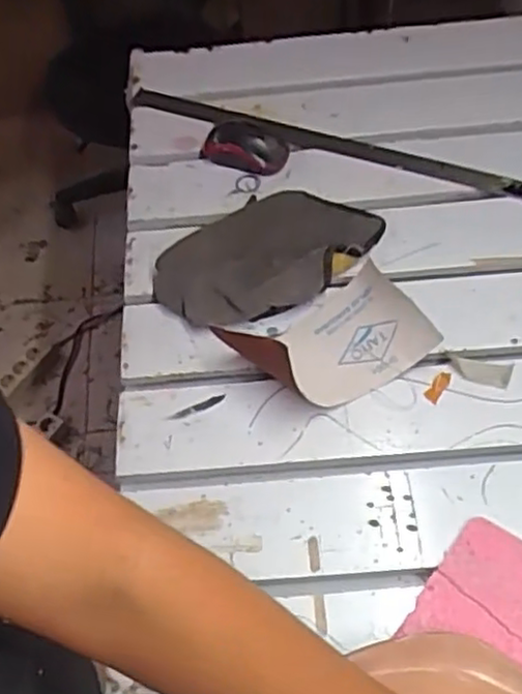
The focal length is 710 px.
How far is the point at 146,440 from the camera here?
2.108 feet

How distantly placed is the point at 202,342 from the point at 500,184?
371 mm

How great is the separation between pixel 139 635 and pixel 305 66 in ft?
2.53

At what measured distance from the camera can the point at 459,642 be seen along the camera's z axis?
47.2cm

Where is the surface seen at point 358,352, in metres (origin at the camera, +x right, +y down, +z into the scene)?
(0.093, 0.008, 0.677)

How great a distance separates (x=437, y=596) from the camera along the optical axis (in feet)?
1.77

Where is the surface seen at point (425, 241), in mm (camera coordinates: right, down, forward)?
(172, -106, 762)

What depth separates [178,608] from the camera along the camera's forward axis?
13.12 inches

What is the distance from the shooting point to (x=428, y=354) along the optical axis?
661 mm

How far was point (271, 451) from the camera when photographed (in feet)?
2.08

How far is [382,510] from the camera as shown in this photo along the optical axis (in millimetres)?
590

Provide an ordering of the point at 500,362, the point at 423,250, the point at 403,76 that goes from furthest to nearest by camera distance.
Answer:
the point at 403,76 > the point at 423,250 > the point at 500,362

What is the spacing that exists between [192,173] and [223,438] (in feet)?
1.12

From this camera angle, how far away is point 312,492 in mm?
605

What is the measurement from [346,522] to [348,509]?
13mm

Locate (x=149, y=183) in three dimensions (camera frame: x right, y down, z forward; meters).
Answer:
(-0.125, -0.179, 0.833)

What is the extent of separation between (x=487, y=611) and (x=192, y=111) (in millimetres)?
660

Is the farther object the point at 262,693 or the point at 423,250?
the point at 423,250

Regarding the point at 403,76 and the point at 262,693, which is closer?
the point at 262,693

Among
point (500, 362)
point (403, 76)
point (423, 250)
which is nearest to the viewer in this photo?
point (500, 362)

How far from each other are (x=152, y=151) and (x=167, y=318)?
0.782 ft

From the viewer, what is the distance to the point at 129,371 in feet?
2.27
